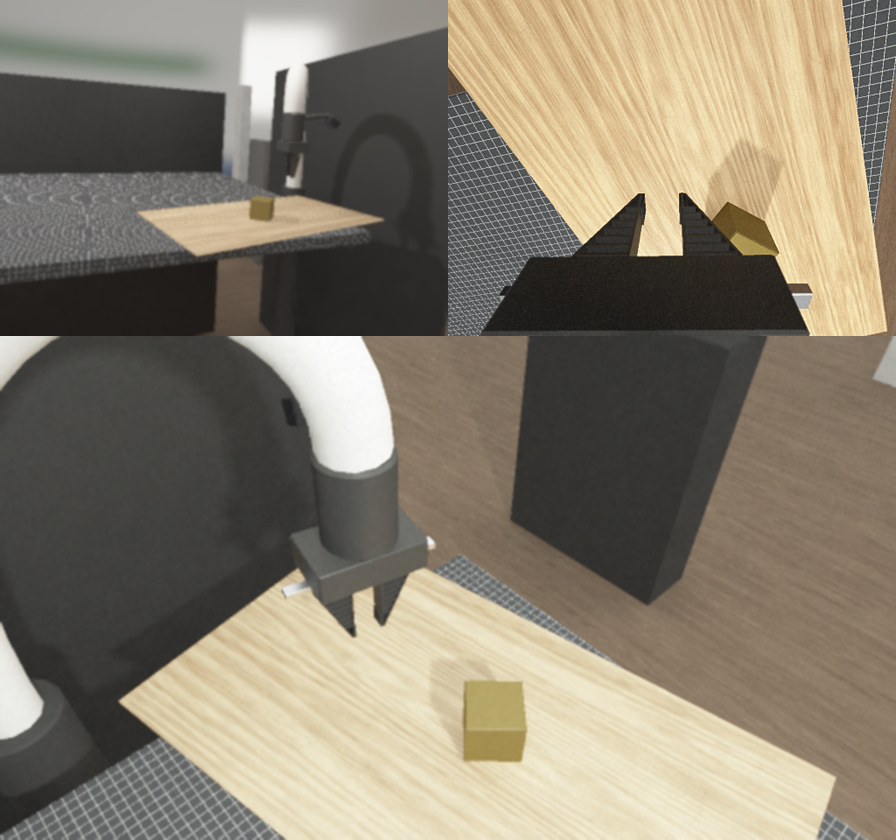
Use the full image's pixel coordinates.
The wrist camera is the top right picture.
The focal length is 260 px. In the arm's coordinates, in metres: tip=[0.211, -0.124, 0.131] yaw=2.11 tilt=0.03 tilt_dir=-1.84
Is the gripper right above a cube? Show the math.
Cube: at (745, 231)
Where the gripper would land: (668, 148)
Offset right in the image ≈ 0.077 m
Offset up in the image ≈ -0.073 m
Image right, in the arm's axes = (cos(yaw), sin(yaw)) = (cos(2.11), sin(2.11)) = (-0.513, 0.858)
Image up, in the arm's axes = (-sin(yaw), cos(yaw)) = (-0.858, -0.513)
Move = offset right × image right + offset up × image up = 0.077 × (-0.513, 0.858) + (-0.073) × (-0.858, -0.513) = (0.023, 0.104) m
Target = tip + move = (0.211, -0.124) + (0.023, 0.104) = (0.234, -0.020) m
Distance to move = √(0.023² + 0.104²) = 0.107 m
Lined up (within 0.02 m)? 0.107 ≥ 0.02, so no
